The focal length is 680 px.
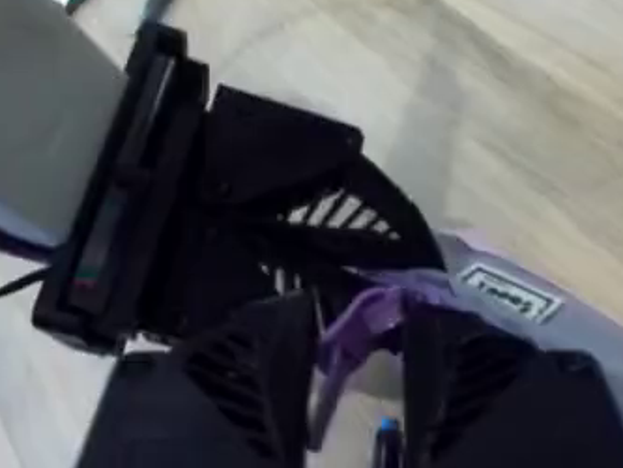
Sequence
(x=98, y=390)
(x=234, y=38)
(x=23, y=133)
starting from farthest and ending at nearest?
(x=234, y=38) > (x=98, y=390) > (x=23, y=133)

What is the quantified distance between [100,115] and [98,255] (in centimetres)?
4.0

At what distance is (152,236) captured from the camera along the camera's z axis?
0.200 m

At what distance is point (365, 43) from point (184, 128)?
212 mm

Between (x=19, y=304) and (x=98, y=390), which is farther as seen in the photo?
(x=19, y=304)

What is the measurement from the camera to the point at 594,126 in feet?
1.035

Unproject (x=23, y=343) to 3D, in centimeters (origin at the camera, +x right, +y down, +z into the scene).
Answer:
(-18.4, 7.0, 44.6)

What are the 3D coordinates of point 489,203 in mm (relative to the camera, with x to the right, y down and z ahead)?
(86, -15, 328)

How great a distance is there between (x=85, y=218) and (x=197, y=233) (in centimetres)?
3.4

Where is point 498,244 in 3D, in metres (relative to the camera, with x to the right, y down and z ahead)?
(0.088, 0.005, 0.319)

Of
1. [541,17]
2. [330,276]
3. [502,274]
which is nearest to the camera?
[330,276]

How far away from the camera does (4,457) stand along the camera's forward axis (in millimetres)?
422

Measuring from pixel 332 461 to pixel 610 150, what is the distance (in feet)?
0.638

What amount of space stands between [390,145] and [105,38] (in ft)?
0.846

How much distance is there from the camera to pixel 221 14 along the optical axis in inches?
18.12

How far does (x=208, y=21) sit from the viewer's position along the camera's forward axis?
465 millimetres

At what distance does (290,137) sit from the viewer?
227mm

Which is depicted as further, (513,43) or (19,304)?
(19,304)

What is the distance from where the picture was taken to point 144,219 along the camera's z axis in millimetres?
202

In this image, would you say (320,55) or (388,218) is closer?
(388,218)

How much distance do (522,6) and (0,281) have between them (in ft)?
1.229

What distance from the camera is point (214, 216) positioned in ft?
0.715

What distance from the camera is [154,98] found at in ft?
0.694
